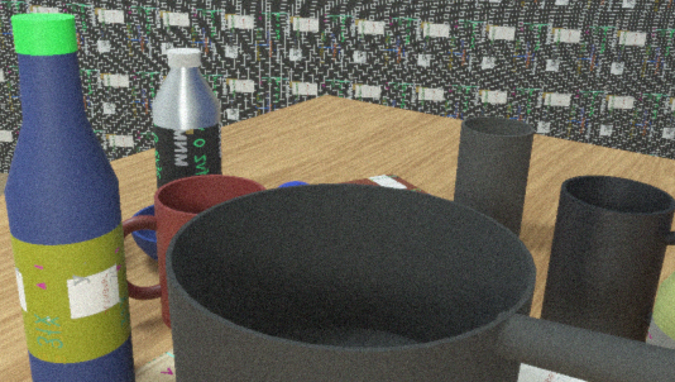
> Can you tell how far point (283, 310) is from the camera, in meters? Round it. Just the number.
0.49
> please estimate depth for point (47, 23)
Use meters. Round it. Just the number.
0.34
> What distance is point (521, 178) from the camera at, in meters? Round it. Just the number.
0.62
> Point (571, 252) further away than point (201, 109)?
nope
